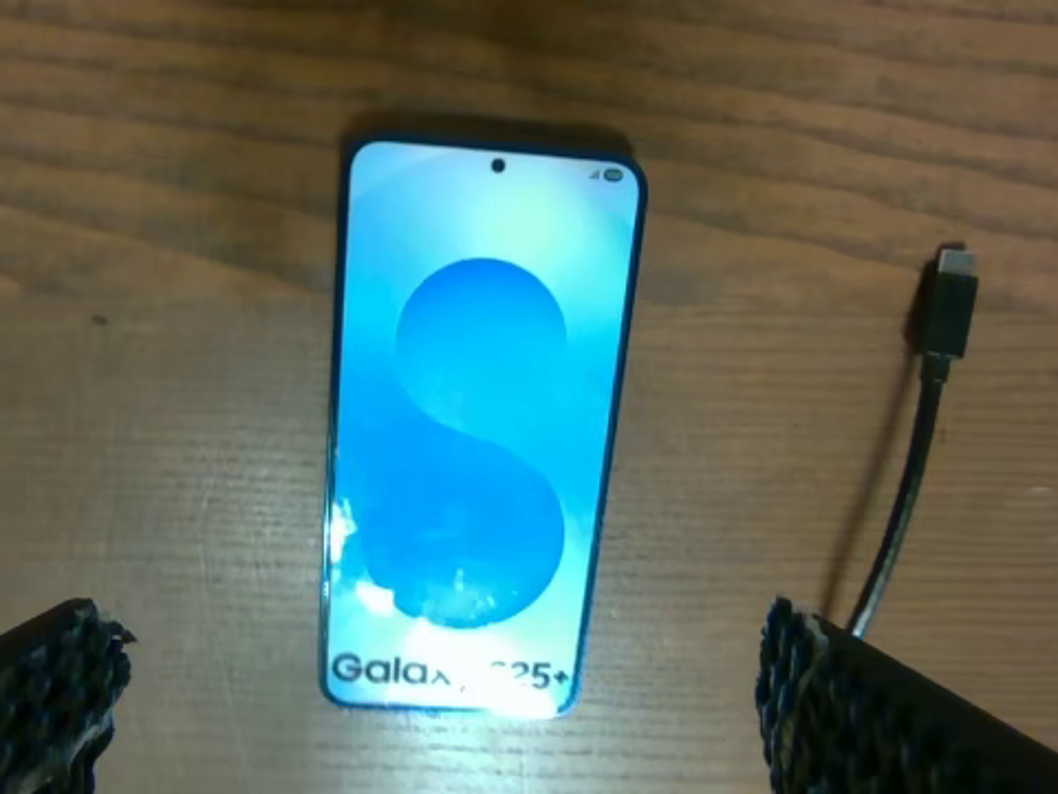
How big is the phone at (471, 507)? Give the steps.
Physical size ≈ 15.4 cm
Edge pixels: (458, 708), (497, 147)
Size in pixels = √((497 - 458)² + (708 - 147)²) = 562 px
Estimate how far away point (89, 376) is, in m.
0.187
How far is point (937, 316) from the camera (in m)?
0.191
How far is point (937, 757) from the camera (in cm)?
6.7
